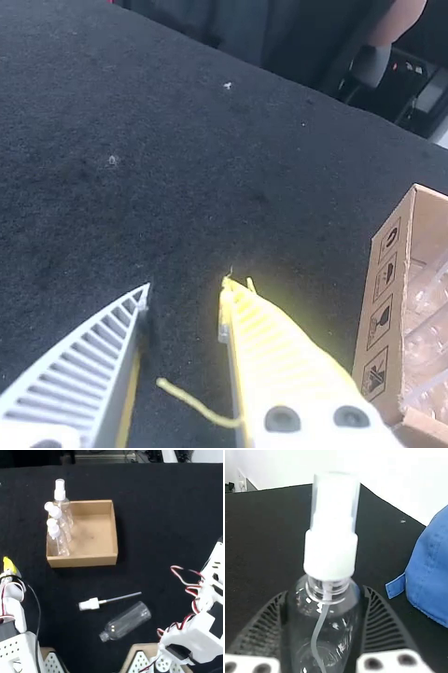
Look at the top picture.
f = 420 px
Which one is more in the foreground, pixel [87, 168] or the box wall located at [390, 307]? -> box wall located at [390, 307]
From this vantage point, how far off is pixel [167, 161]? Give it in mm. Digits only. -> 314
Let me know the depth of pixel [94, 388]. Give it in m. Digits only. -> 0.089
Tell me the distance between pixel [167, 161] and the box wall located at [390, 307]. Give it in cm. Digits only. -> 18.0
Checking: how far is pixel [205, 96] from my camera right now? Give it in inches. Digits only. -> 15.3
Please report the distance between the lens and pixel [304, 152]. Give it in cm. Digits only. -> 36.5
